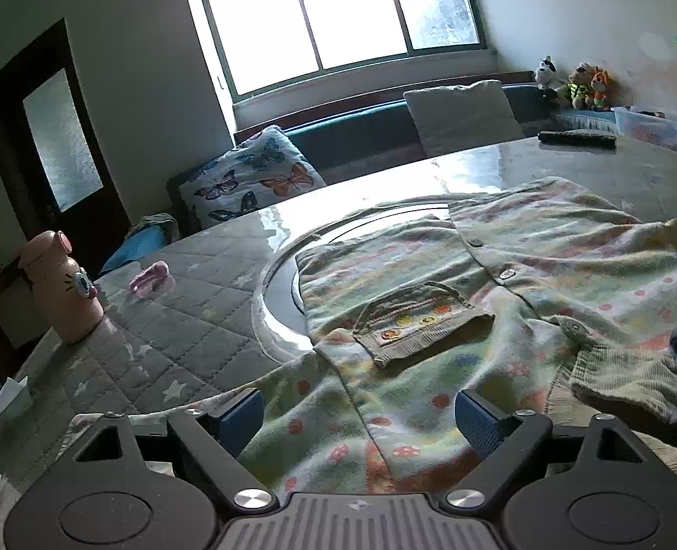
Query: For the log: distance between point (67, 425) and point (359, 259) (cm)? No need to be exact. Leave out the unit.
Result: 33
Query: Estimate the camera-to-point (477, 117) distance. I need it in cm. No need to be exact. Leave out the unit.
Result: 175
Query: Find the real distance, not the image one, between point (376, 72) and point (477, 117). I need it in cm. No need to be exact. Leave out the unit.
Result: 101
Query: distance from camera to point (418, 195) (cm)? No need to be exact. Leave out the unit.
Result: 49
